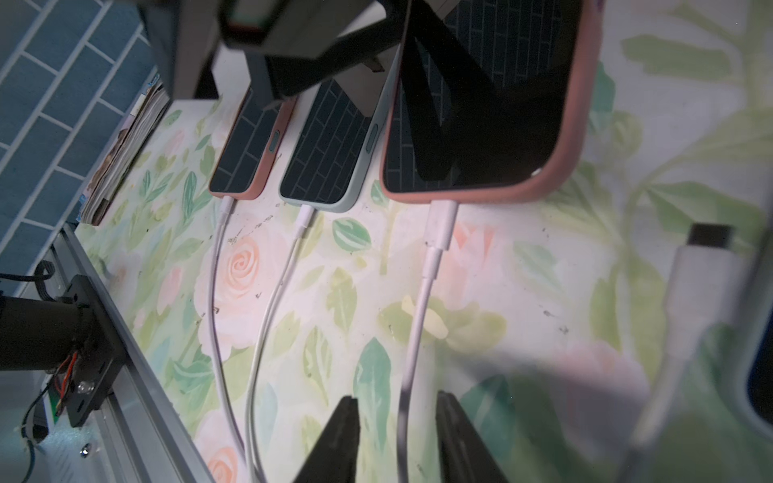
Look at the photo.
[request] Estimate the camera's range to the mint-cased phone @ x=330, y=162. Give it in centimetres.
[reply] 19.6 cm or so.
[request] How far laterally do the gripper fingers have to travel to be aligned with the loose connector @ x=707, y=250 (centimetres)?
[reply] Roughly 8.4 cm right for the loose connector @ x=707, y=250.
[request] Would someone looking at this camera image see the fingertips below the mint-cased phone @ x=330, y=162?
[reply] Yes.
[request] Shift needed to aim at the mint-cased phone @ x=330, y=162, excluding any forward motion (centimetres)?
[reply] Move the gripper 4.4 cm left and 5.3 cm up.
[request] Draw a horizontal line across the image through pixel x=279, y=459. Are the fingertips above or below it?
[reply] In the image, the fingertips are above pixel x=279, y=459.
